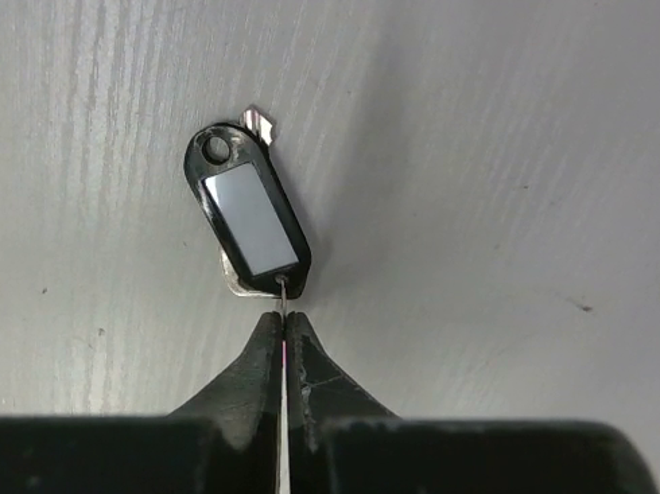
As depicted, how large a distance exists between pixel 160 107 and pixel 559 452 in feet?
0.386

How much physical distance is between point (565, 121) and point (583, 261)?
0.042 metres

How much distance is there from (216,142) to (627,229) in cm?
11.1

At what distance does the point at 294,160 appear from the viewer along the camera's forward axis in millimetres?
134

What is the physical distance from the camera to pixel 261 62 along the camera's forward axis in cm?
12.3

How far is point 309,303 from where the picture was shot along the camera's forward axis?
0.155 m

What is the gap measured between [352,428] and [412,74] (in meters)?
0.106

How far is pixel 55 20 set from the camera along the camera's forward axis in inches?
4.57

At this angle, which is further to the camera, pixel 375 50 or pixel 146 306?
pixel 146 306

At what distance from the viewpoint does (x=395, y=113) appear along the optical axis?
0.129m

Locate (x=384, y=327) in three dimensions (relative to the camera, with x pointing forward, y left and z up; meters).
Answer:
(0.159, -0.016, -0.024)

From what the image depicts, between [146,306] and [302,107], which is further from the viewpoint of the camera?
[146,306]

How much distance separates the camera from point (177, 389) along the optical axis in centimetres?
16.9

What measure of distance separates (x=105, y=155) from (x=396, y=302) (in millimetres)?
90

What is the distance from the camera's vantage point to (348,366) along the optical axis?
0.545 feet

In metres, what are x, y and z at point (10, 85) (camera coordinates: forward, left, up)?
(0.122, 0.077, 0.039)

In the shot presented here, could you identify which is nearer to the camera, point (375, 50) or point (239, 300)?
point (375, 50)

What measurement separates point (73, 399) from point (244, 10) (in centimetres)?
13.5

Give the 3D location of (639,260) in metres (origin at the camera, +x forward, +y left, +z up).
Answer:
(0.151, -0.086, -0.004)

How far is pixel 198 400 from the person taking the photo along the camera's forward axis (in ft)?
0.276

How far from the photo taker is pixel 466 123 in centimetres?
13.1
